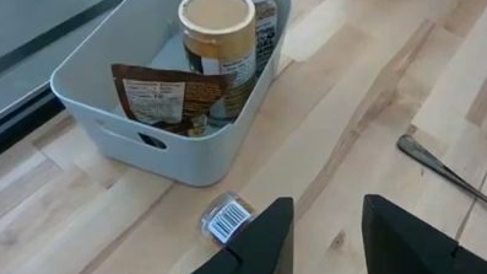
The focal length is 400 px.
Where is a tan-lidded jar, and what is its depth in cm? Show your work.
Position in the image: (217, 11)
Edge pixels: (187, 57), (254, 55)
Span in the image = sqrt((254 - 187)^2 + (57 - 55)^2) = 67 px
Physical span ≈ 5.2 cm
Depth = focal length * physical span / span in the image = 400 * 5.2 / 67 = 31.0 cm
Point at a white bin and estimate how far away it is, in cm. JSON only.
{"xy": [130, 36], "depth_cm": 36.6}
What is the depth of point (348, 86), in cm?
42.9
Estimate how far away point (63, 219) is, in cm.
31.1
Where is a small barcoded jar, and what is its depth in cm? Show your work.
Position in the image: (228, 216)
Edge pixels: (210, 236), (242, 199)
Span in the image = sqrt((242 - 210)^2 + (236 - 199)^2) = 49 px
Physical span ≈ 3.5 cm
Depth = focal length * physical span / span in the image = 400 * 3.5 / 49 = 28.6 cm
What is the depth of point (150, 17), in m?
0.39
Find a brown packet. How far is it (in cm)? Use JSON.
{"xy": [168, 97], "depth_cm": 28.4}
